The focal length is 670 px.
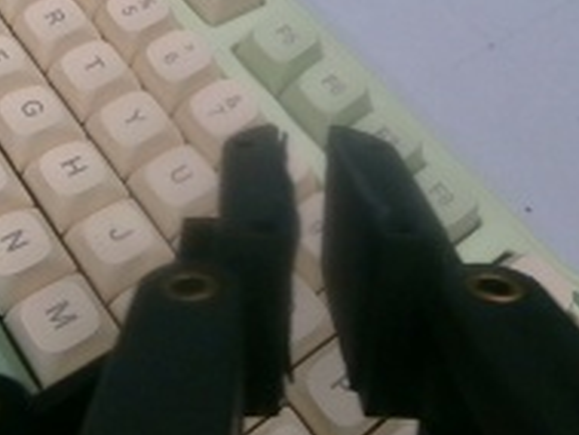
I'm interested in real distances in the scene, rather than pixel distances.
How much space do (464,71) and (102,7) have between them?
0.131 metres

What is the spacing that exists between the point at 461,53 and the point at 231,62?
10.6 centimetres

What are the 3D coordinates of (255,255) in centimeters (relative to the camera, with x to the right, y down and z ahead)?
(-0.4, 0.4, 7.6)

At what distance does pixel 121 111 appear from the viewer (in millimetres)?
153

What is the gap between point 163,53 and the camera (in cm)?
16.2

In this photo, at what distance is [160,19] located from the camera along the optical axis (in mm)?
167

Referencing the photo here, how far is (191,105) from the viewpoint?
0.514 ft

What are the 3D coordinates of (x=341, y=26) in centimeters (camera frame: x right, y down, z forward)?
(1.8, -6.9, 23.6)

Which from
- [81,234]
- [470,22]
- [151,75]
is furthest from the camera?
[470,22]

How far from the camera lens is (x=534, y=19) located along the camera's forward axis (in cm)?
26.4

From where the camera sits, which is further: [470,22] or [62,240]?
[470,22]

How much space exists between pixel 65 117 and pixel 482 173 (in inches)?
5.13

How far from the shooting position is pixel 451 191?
0.511 feet

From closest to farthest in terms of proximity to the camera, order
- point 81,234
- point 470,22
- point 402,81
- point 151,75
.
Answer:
point 81,234 → point 151,75 → point 402,81 → point 470,22

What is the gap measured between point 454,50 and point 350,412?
15.7 centimetres

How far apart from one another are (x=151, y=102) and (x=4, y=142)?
35mm

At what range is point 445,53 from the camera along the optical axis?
0.791 ft

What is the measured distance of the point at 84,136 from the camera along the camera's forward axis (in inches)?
5.99

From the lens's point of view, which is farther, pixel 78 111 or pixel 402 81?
pixel 402 81

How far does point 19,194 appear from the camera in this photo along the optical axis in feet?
0.460

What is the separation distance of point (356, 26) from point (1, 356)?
0.551 feet

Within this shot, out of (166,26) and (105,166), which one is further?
(166,26)

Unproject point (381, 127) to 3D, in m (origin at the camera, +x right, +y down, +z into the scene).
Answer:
(0.022, -0.022, 0.161)
